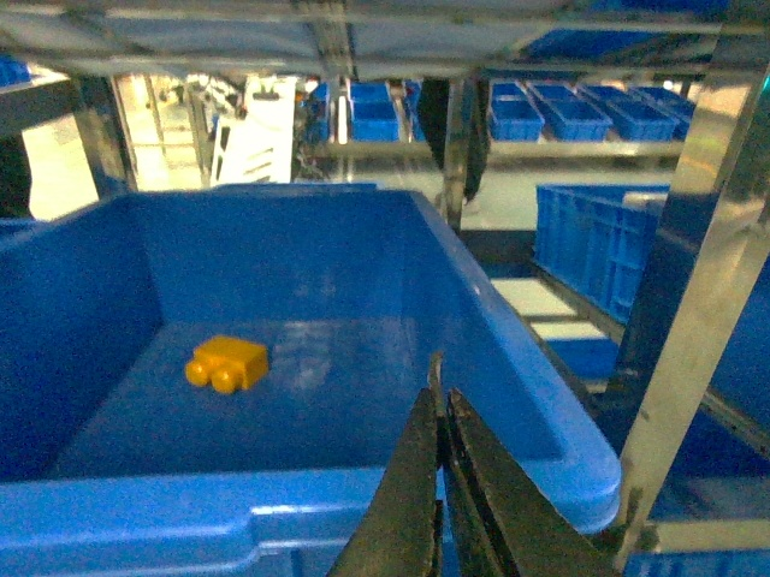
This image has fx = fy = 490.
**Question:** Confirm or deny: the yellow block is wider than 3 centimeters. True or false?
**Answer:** true

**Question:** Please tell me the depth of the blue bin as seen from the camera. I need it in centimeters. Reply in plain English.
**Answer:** About 13 centimeters.

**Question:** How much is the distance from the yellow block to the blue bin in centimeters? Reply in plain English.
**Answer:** Around 38 centimeters, point to point.

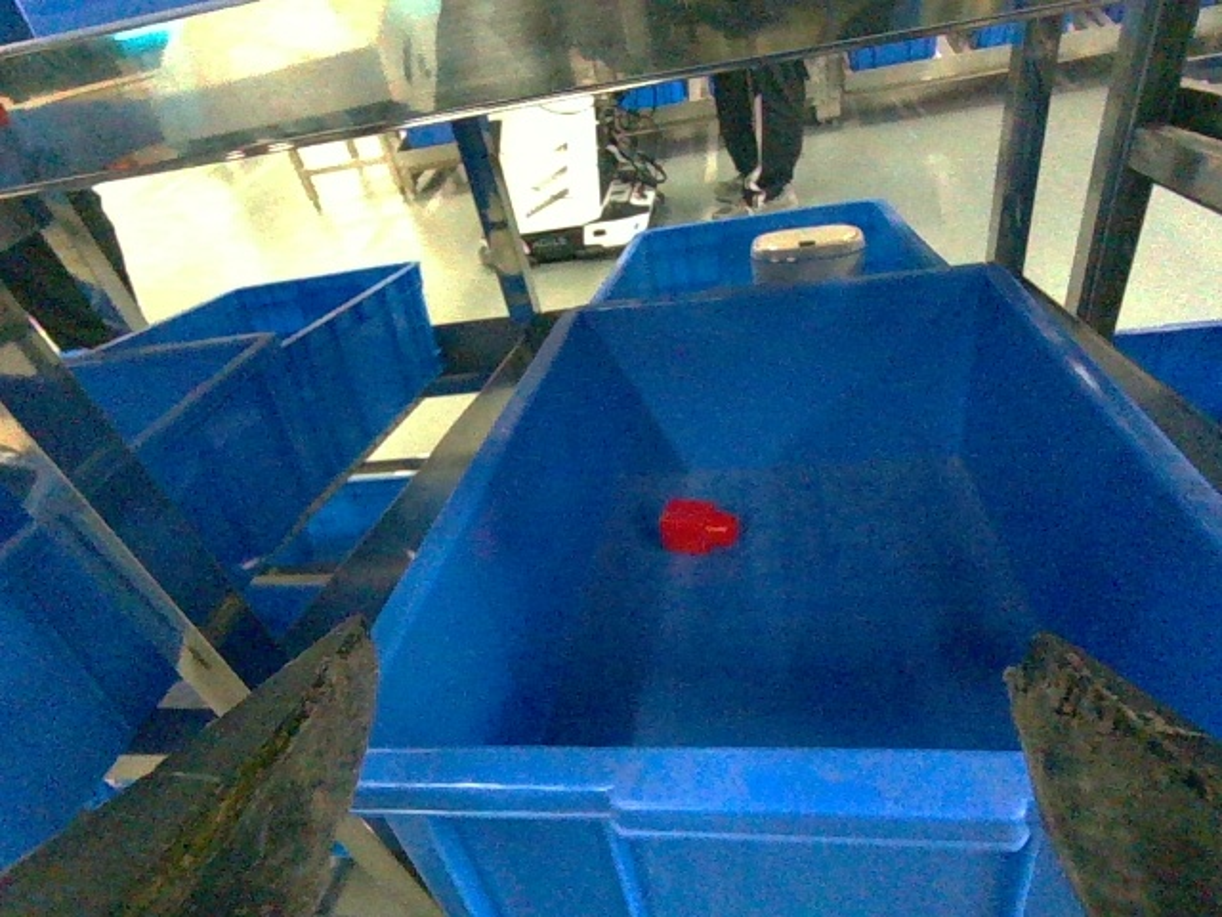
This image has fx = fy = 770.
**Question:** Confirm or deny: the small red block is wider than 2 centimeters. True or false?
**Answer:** true

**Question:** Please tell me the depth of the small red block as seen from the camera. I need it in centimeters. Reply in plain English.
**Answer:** About 62 centimeters.

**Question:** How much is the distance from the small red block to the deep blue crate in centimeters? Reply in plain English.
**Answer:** Around 40 centimeters, point to point.

